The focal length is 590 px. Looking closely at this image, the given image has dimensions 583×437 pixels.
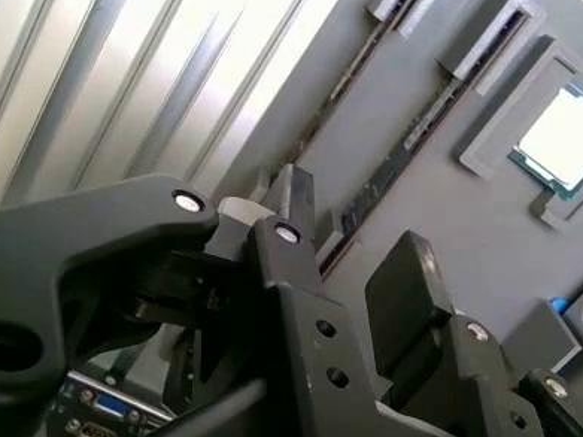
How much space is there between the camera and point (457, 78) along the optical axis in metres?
0.219

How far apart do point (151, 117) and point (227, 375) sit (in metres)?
0.171

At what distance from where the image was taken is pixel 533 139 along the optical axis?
9.35 inches

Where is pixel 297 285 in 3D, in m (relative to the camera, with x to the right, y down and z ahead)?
(0.001, 0.011, 0.097)

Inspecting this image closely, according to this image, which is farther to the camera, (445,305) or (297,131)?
(297,131)

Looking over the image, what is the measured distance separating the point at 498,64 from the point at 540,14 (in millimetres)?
21

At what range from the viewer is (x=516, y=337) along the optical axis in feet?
0.918

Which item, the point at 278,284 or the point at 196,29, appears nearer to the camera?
the point at 278,284

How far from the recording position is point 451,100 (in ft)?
0.716

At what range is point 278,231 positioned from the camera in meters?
0.114

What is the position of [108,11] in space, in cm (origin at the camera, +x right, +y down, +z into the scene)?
(-6.9, -7.8, 23.0)

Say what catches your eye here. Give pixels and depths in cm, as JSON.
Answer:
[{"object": "ram", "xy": [401, 152], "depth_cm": 23.4}]

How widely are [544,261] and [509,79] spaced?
3.59 inches

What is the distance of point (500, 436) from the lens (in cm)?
8.4

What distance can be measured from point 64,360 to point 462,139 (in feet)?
0.677

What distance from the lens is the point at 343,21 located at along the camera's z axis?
0.226 metres

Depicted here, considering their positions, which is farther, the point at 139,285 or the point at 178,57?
the point at 178,57

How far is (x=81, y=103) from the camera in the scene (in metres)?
0.244
